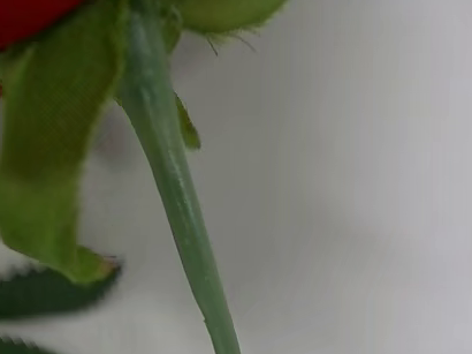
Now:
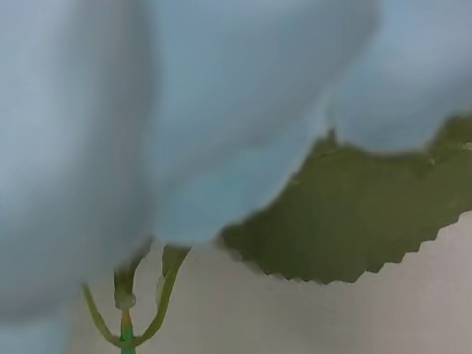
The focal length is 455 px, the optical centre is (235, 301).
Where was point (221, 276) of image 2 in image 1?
out of view
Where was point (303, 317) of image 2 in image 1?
out of view
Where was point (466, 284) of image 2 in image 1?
out of view
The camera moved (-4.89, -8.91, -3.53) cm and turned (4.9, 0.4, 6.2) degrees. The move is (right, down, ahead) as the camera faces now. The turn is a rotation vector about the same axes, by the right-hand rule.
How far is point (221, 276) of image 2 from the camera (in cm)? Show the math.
Same point in image 1: out of view, so can't triangulate
Depth ≈ 13.8 cm
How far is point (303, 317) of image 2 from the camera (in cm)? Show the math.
Same point in image 1: out of view, so can't triangulate
Depth ≈ 14.0 cm
